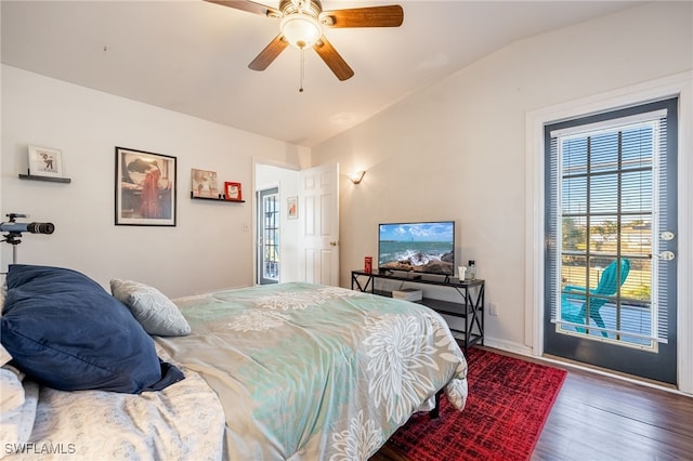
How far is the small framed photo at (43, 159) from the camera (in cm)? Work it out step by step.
Edge pixels: (28, 161), (62, 161)
Actual span ≈ 29.1 cm
Span in pixels = 62 − 28 = 34 px
Focal length ≈ 300 px
Distance from the camera = focal length × actual span ÷ span in pixels = 300 × 29.1 ÷ 34 = 256.8 cm
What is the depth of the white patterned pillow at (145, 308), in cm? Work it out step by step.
Edge pixels: (109, 282), (190, 333)
Actual span ≈ 41.5 cm
Span in pixels = √((190 − 109)² + (333 − 282)²) = 96 px
Distance from the camera = focal length × actual span ÷ span in pixels = 300 × 41.5 ÷ 96 = 129.7 cm
